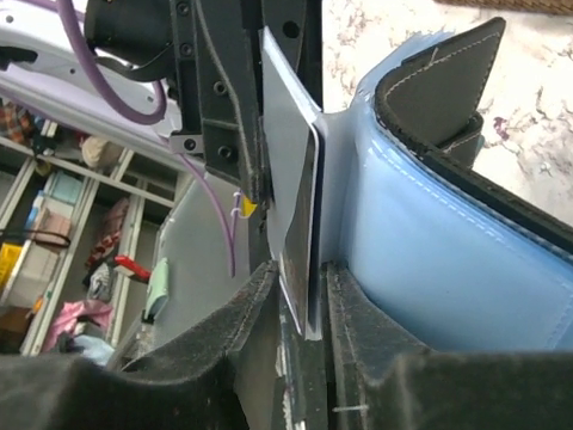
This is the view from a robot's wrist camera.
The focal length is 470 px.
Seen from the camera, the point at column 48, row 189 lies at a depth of 2.635m.
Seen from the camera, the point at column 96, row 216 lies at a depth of 2.983m.
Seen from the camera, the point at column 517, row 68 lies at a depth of 0.333m.
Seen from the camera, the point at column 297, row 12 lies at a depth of 0.201m.
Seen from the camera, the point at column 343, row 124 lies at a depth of 0.125m.
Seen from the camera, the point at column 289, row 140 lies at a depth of 0.139m.
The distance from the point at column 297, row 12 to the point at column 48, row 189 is 2.759m.
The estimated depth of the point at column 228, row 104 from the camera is 0.222m.
